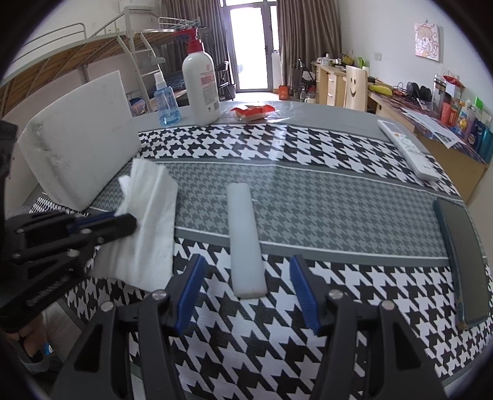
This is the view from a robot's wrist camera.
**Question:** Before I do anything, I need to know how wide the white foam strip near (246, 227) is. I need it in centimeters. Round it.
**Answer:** 2 centimeters

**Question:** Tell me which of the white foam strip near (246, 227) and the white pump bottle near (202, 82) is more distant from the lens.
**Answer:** The white pump bottle

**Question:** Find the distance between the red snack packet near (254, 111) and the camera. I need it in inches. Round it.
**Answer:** 12 inches

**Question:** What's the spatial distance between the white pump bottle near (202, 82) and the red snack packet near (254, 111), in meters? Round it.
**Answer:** 0.11 meters

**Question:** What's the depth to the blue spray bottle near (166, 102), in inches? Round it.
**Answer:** 13 inches

